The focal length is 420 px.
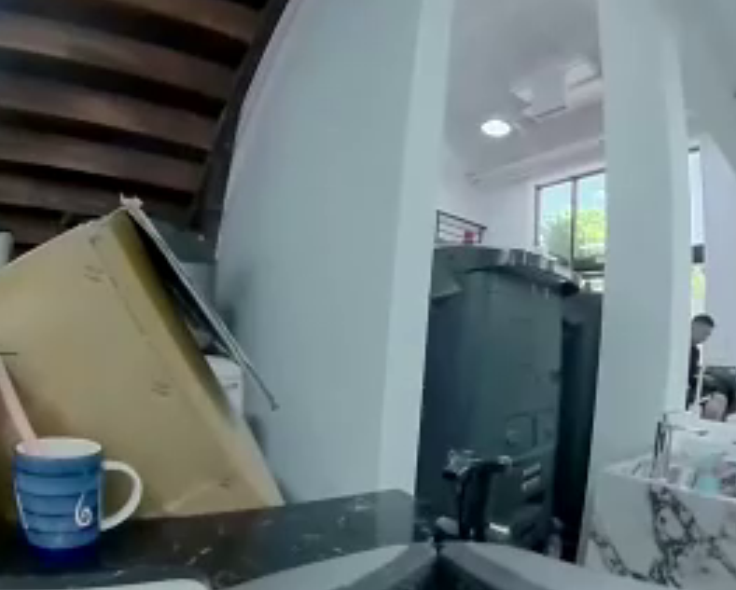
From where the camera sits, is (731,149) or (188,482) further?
(731,149)

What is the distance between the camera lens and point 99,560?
29.3 centimetres

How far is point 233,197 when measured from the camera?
2.21 m

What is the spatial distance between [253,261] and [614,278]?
133.6 centimetres

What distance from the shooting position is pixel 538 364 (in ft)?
3.65

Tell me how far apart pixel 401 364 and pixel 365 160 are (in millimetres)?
493

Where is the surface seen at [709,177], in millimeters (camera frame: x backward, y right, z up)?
(-4577, 4535, 1738)

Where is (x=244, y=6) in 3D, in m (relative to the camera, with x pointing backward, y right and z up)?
(-1.580, -0.525, 1.177)

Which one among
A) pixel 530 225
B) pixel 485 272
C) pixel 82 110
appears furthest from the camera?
pixel 530 225

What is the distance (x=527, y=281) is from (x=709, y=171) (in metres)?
5.68

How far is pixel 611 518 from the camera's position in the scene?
0.76 m

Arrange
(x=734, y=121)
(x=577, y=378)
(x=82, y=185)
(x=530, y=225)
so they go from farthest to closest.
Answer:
(x=530, y=225) → (x=734, y=121) → (x=82, y=185) → (x=577, y=378)

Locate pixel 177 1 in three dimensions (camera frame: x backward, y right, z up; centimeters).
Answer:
(-144.7, -75.3, 113.2)

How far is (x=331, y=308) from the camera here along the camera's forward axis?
1030 mm

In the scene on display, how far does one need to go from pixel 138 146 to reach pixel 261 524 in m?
2.09

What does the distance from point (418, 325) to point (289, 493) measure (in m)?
0.67

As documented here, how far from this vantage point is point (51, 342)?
0.34 metres

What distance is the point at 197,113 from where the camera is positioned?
6.261 ft

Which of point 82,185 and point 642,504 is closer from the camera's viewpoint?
point 642,504

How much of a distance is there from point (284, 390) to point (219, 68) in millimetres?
1437

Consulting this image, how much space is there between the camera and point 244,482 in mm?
449

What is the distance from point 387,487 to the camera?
0.78 metres

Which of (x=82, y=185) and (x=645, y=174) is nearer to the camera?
(x=645, y=174)
